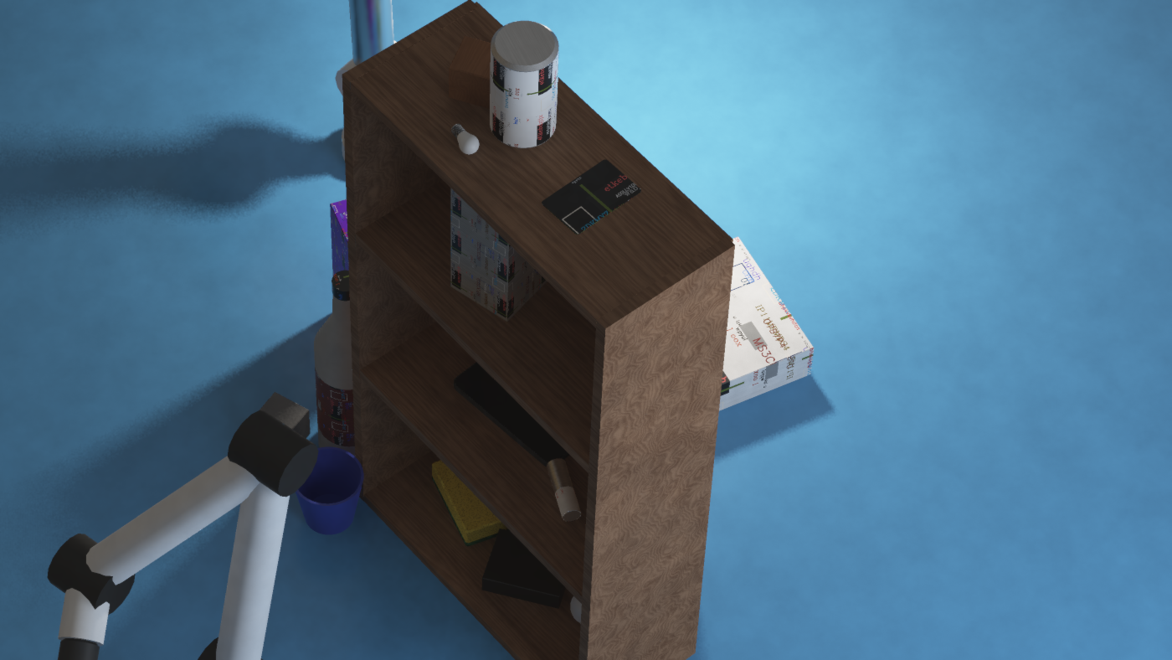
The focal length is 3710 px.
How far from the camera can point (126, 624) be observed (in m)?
4.17

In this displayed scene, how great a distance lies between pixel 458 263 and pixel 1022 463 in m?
0.86

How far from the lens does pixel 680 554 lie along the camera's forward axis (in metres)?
3.97

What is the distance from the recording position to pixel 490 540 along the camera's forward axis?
4240mm

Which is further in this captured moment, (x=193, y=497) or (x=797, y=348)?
(x=797, y=348)

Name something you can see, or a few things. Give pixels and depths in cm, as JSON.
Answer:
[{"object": "box", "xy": [520, 573], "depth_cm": 418.3}, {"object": "bulb", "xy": [465, 140], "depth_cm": 363.7}]

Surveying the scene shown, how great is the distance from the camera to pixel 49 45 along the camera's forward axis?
469.6 centimetres

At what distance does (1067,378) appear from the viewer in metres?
4.42

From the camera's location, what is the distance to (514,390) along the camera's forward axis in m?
3.77

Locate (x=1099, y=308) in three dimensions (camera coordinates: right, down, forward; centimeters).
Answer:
(62.1, -2.6, 448.8)

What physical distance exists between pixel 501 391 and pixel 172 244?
24.77 inches

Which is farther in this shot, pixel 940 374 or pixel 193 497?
pixel 940 374

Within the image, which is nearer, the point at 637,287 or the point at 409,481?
the point at 637,287

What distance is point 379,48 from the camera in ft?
14.50

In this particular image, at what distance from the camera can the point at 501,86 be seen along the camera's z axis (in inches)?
141.43

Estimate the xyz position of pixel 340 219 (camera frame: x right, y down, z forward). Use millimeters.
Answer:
(-283, -128, 4276)

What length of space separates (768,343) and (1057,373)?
1.161 feet

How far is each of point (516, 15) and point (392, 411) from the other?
75.7 centimetres
